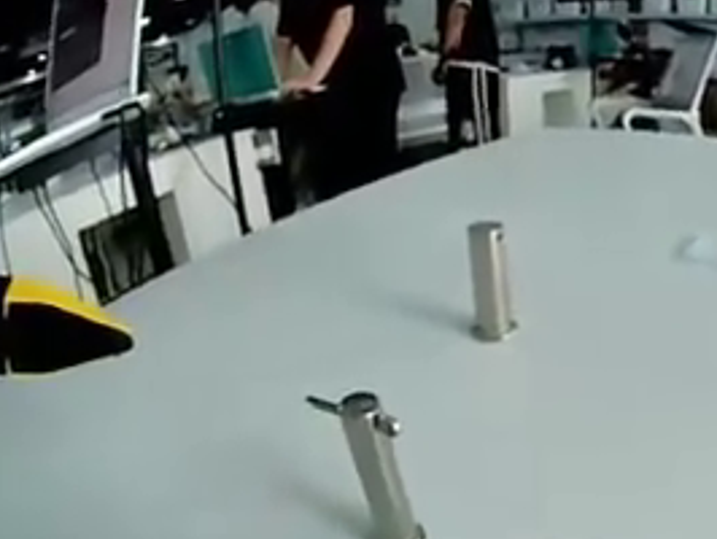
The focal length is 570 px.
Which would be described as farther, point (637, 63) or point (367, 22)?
point (637, 63)

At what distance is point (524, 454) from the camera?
0.216 m

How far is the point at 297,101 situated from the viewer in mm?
2043

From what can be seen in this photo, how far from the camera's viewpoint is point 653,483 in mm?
181

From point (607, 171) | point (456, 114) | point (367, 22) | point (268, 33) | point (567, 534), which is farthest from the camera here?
point (456, 114)

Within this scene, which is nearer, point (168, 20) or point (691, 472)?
point (691, 472)

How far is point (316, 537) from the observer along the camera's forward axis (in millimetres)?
200

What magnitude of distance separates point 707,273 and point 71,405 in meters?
0.444

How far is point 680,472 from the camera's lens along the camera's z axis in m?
0.181

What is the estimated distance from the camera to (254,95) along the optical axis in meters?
1.880

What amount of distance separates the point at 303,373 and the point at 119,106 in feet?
1.430

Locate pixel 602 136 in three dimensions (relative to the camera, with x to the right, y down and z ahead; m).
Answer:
(0.406, -0.240, 0.906)

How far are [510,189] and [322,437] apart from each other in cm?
43.8

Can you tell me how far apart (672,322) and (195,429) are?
0.891ft

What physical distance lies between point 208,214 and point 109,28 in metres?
1.487

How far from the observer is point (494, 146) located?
91.0 centimetres

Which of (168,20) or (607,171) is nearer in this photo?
(607,171)

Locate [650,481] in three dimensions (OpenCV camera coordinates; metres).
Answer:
(0.107, 0.080, 0.183)

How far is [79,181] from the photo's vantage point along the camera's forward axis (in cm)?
184.1

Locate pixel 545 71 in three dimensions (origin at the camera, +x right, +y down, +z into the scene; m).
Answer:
(1.222, -1.416, 3.690)

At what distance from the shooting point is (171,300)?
487 mm

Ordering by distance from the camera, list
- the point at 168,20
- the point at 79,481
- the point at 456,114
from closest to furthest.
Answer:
the point at 79,481 < the point at 456,114 < the point at 168,20

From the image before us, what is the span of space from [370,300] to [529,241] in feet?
0.487
